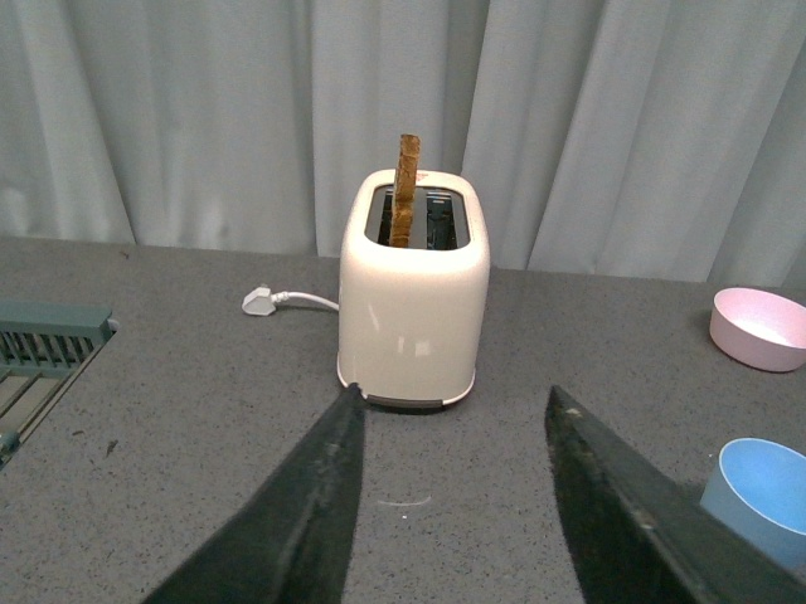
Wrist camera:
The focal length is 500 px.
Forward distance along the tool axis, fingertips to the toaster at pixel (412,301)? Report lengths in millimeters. 276 mm
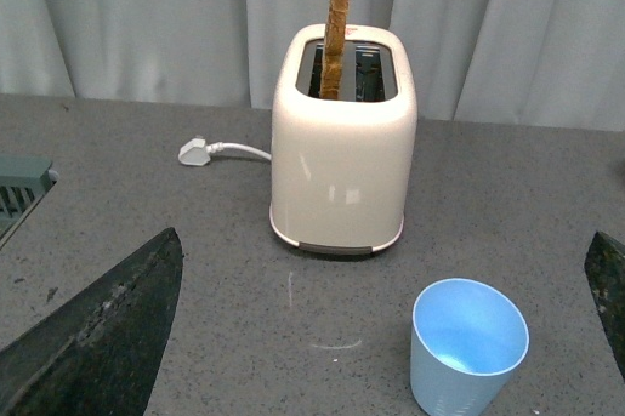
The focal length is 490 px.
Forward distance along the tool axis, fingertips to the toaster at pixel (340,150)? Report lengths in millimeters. 276 mm
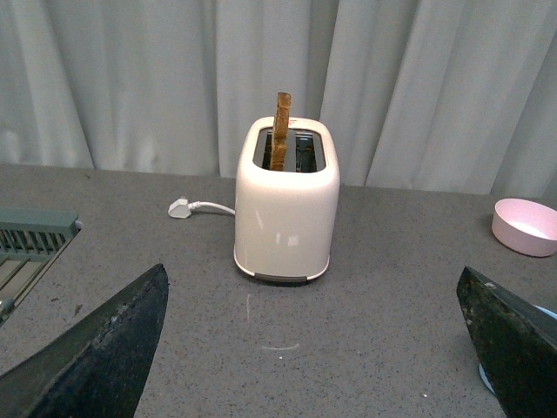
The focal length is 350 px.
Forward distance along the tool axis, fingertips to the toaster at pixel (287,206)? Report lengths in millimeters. 274 mm
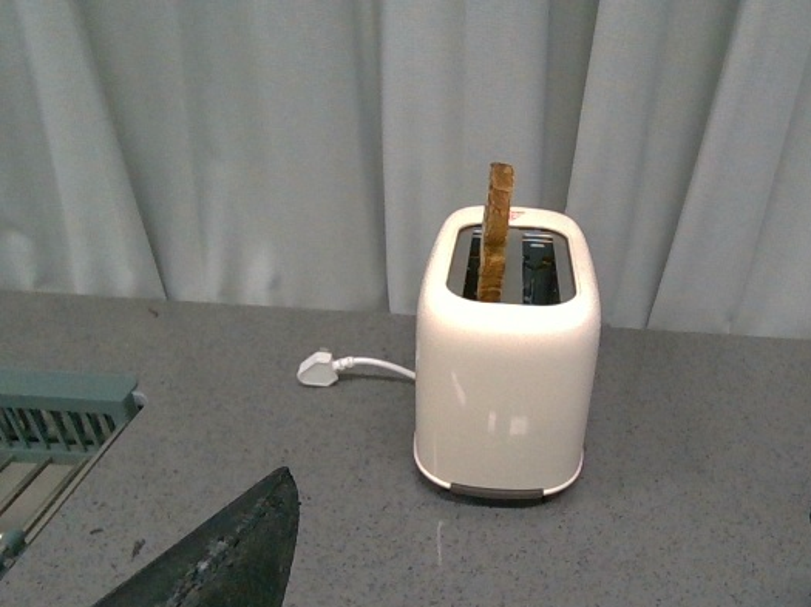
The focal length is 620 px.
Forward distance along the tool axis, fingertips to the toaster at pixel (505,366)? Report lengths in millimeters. 276 mm
